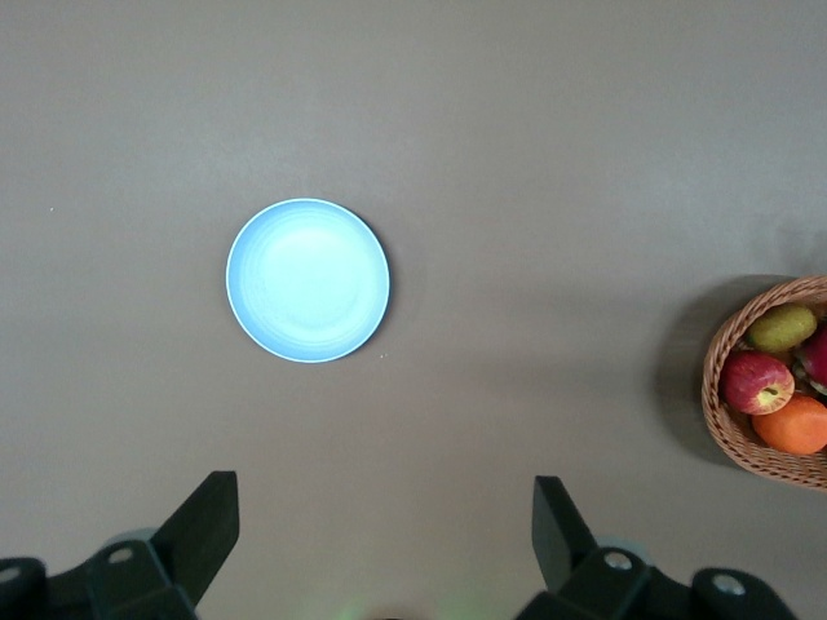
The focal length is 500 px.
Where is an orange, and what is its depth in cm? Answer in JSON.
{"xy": [794, 429], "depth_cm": 55.7}
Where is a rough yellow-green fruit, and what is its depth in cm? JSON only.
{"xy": [785, 326], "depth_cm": 54.5}
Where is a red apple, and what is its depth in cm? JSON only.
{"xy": [756, 384], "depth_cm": 54.6}
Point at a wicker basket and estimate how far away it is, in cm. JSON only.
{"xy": [730, 429], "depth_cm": 59.3}
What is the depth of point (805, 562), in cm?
66.4
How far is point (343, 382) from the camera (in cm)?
64.6
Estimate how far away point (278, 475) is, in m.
0.672
